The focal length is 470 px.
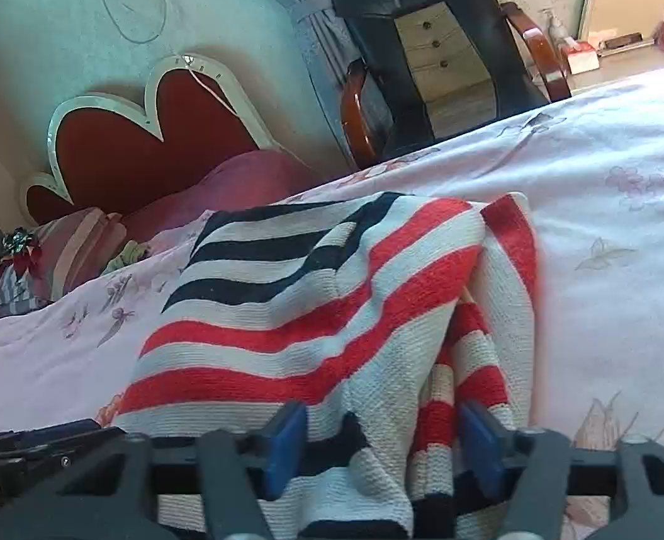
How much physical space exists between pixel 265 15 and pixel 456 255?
5.045 feet

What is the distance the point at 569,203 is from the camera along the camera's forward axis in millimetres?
245

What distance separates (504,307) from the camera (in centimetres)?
19.1

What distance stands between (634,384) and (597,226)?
0.334 feet

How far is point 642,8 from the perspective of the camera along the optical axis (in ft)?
3.56

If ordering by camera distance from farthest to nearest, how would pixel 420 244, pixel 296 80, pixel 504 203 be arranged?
1. pixel 296 80
2. pixel 504 203
3. pixel 420 244

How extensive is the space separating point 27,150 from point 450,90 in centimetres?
199.4

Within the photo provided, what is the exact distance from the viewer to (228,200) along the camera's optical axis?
146.2cm

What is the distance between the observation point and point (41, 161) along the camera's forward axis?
1969mm

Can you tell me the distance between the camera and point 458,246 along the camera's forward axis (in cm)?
18.7

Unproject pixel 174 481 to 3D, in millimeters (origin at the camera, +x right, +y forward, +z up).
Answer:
(-32, 82, -40)

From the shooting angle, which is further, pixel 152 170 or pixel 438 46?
pixel 152 170

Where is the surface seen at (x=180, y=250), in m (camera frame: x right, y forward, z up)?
(-0.156, 0.465, 0.021)

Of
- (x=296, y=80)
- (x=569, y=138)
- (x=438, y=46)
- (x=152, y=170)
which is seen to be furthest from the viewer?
(x=152, y=170)

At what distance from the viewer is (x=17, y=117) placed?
183.6 centimetres

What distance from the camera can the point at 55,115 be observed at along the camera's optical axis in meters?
1.71

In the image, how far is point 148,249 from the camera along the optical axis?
143.8 cm

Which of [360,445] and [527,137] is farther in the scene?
[527,137]

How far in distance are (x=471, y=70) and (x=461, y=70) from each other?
30 mm

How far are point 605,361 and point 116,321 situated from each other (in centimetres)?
44.9

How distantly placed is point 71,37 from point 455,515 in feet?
6.86

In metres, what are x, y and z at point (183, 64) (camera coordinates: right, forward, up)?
(-0.545, 1.514, 0.735)

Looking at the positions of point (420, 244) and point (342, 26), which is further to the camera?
point (342, 26)
